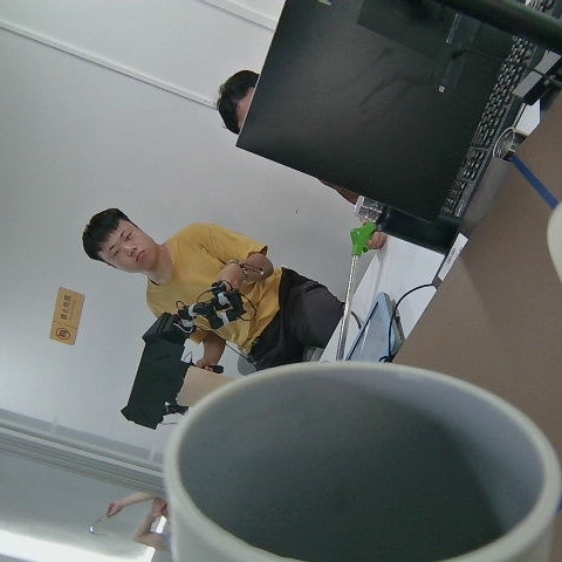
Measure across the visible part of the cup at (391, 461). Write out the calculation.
Real span: about 8.5 cm
Edge pixels: (164, 461), (557, 461)
Apparent span = 557 - 164 = 393 px
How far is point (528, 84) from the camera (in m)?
0.81
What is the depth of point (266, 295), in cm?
211.2
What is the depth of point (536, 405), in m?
0.50
